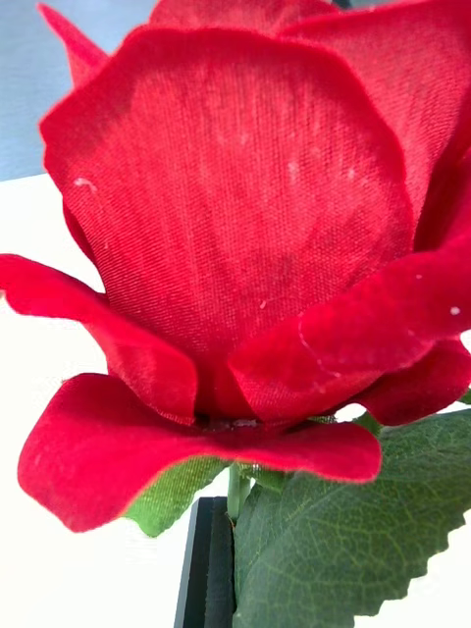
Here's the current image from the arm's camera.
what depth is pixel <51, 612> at 247 mm
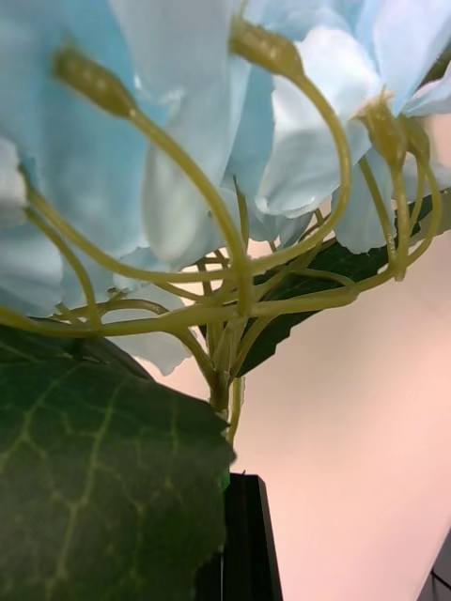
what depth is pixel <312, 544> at 370 mm
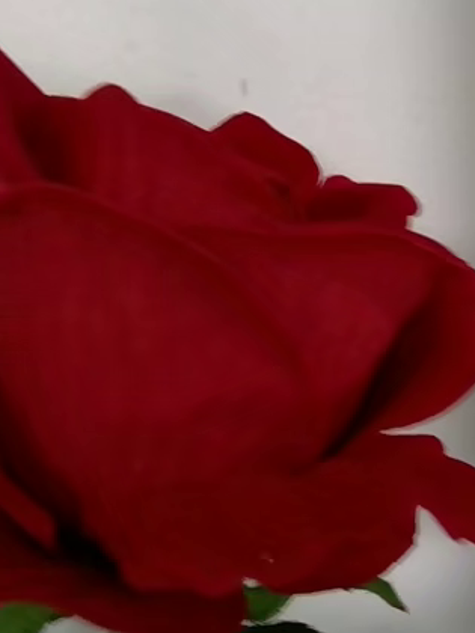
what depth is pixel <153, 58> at 119 mm
